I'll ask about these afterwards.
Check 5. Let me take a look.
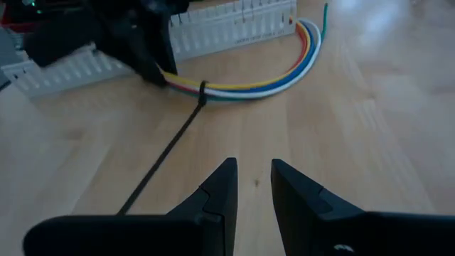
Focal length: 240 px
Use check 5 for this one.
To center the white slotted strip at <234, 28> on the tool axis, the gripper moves 0.1 cm to the left and 7.1 cm up.
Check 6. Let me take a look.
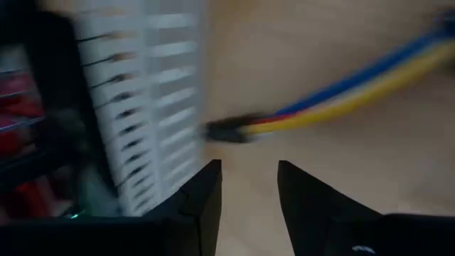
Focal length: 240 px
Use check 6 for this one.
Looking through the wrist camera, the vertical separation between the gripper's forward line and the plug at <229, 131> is 0.7 cm up.
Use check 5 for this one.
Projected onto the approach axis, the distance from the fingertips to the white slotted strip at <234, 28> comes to 26.3 cm.
